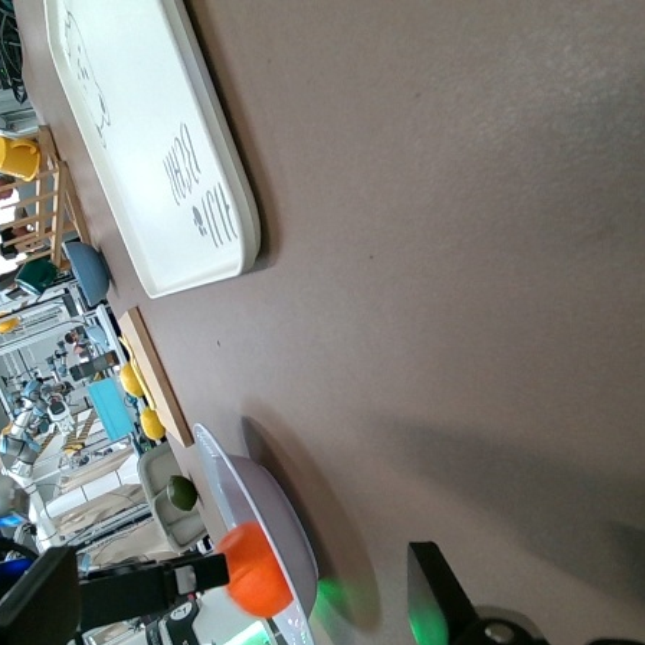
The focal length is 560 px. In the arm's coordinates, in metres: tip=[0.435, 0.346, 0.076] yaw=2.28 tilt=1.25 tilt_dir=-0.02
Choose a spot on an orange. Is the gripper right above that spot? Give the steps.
Orange: at (252, 569)
Where the gripper would land: (449, 444)
Offset right in the picture ≈ -0.073 m
Offset up in the picture ≈ -0.269 m
Picture right, in the arm's axes = (cos(yaw), sin(yaw)) = (cos(2.28), sin(2.28)) = (-0.651, 0.759)
Picture up, in the arm's axes = (-sin(yaw), cos(yaw)) = (-0.759, -0.651)
Move = offset right * picture right + offset up * picture up = -0.073 * (-0.651, 0.759) + (-0.269) * (-0.759, -0.651) = (0.252, 0.120) m
Target = tip + move = (0.435, 0.346) + (0.252, 0.120) = (0.687, 0.466) m
Distance to move = sqrt(0.252^2 + 0.120^2) = 0.279 m
Lined up (within 0.02 m)? 0.279 >= 0.02, so no
